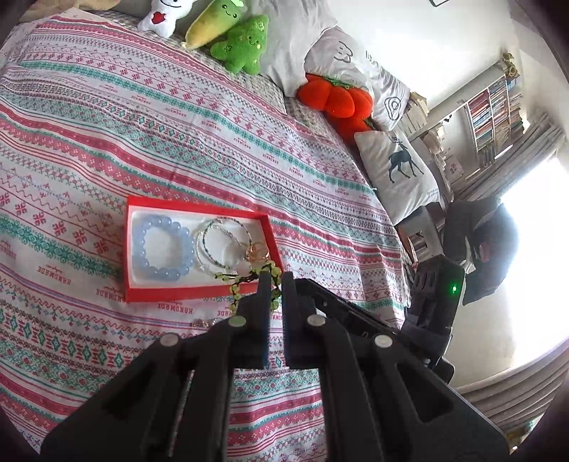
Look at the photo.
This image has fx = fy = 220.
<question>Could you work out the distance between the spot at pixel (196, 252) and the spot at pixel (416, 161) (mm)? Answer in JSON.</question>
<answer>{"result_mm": 921}</answer>
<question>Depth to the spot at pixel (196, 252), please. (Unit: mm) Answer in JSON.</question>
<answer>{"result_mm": 219}</answer>
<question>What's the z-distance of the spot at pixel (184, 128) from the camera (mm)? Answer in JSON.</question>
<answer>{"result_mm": 309}</answer>
